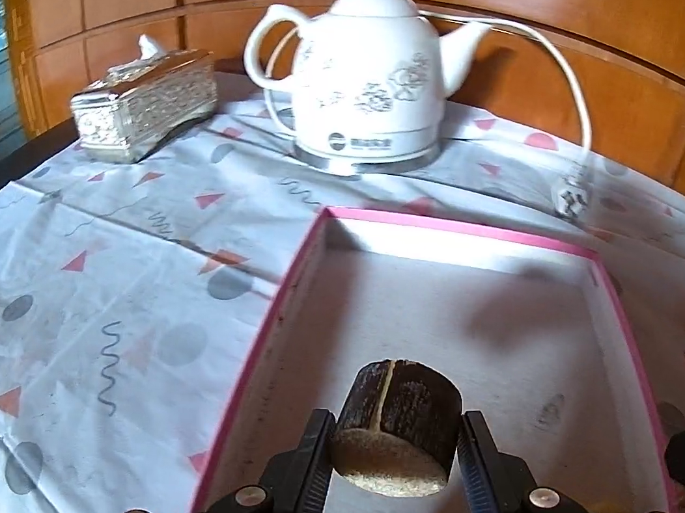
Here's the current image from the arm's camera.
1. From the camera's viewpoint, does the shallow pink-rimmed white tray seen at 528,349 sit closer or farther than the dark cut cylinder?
Farther.
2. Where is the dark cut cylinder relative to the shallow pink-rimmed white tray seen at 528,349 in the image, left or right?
Left.
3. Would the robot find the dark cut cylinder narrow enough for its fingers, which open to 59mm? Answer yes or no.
Yes.
